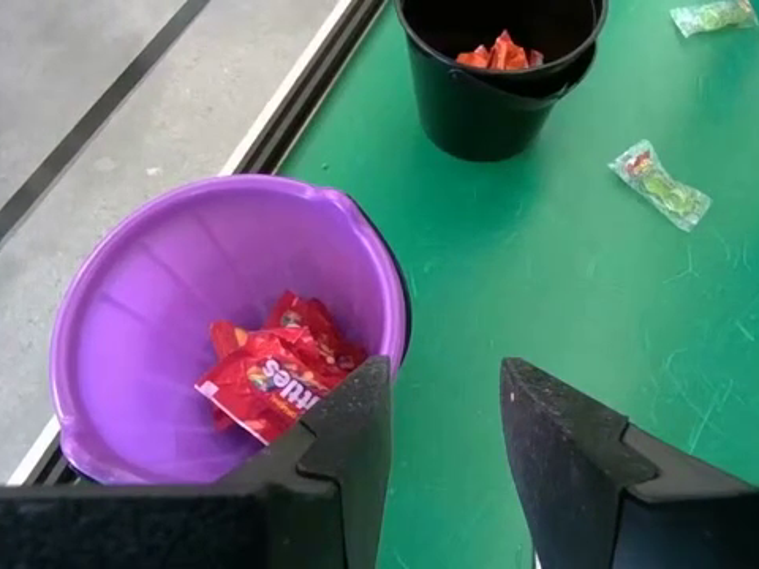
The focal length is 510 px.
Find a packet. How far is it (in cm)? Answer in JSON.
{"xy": [675, 198], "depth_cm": 41.4}
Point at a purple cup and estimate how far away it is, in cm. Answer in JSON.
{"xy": [244, 237], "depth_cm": 30.7}
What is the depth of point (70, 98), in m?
1.601
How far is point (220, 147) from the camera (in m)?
1.492
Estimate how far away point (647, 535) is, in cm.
5.5
